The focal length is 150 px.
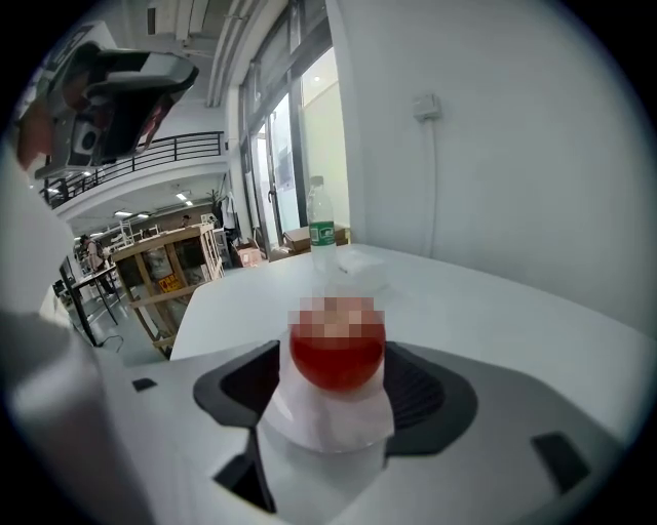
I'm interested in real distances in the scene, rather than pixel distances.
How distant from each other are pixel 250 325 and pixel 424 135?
68.4cm

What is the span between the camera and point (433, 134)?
13.64 inches

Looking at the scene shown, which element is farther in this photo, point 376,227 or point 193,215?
point 193,215

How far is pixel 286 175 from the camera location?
66.20 inches

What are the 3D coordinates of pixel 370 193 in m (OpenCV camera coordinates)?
(0.168, -0.296, 0.604)

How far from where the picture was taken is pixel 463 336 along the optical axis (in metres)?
0.151

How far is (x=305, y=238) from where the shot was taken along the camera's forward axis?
0.637m

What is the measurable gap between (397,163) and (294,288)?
21.52 inches

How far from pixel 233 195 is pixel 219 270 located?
3052 mm

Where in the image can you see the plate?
(332, 430)

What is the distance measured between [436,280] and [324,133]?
1416 millimetres

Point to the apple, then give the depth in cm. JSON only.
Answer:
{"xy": [336, 357], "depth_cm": 7.7}

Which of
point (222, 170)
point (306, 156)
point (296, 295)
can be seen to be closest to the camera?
point (296, 295)

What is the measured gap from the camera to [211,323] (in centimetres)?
21.7

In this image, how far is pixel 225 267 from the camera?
2.825 metres

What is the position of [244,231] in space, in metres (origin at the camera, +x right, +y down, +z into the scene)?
(-2.101, -0.805, 3.499)

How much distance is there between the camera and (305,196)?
1.526m

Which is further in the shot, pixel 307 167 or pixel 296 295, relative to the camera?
pixel 307 167

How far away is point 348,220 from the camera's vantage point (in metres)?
1.194
